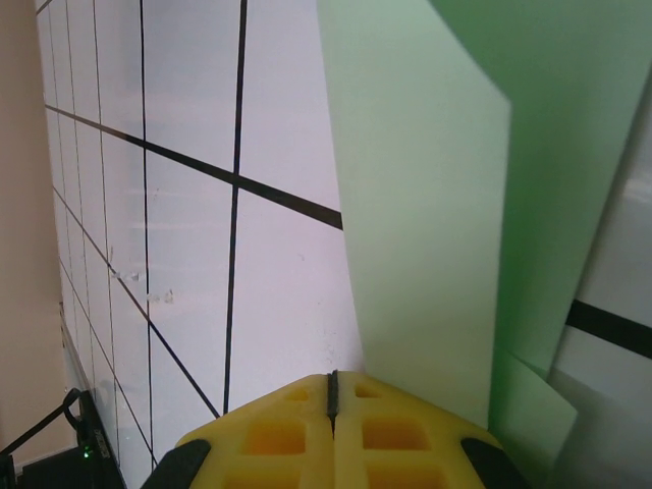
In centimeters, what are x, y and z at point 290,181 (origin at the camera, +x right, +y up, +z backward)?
(-0.9, 1.8, -10.9)

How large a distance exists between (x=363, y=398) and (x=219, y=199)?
3.65 inches

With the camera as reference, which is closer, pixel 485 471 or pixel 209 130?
pixel 485 471

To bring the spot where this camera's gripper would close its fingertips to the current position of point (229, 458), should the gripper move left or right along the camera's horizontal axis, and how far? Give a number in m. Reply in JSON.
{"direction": "left", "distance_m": 0.016}

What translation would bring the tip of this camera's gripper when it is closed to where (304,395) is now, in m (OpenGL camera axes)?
(-0.006, 0.005, 0.013)

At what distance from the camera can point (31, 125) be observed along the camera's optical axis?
0.510m

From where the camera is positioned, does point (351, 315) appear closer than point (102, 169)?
Yes

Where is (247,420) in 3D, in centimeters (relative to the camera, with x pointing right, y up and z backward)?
(-1.4, -3.0, -7.0)

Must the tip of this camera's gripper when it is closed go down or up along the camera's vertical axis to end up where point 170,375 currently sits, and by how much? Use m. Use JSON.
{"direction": "down", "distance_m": 0.033}

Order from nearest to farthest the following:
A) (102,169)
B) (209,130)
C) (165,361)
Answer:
(209,130) < (165,361) < (102,169)

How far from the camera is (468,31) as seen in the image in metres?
0.062

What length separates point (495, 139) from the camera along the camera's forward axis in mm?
61

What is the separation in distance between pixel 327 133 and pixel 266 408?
6.1 cm

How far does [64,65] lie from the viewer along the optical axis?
14.14 inches

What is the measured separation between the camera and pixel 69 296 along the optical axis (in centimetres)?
52.1

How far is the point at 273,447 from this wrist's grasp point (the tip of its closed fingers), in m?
0.024

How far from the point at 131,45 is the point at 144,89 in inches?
1.11

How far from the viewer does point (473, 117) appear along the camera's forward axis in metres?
0.063

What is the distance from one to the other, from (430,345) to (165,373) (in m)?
0.188

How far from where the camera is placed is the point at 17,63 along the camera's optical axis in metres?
0.484

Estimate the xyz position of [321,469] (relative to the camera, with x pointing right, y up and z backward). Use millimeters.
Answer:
(-1, -31, -56)

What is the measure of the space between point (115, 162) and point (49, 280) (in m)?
0.453

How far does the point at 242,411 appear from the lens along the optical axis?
0.240 feet

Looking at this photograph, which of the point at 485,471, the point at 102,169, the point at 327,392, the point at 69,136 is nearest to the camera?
the point at 485,471

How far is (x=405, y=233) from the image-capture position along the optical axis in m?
0.076

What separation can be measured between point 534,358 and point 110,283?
0.318 m

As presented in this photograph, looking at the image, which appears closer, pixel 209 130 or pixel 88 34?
pixel 209 130
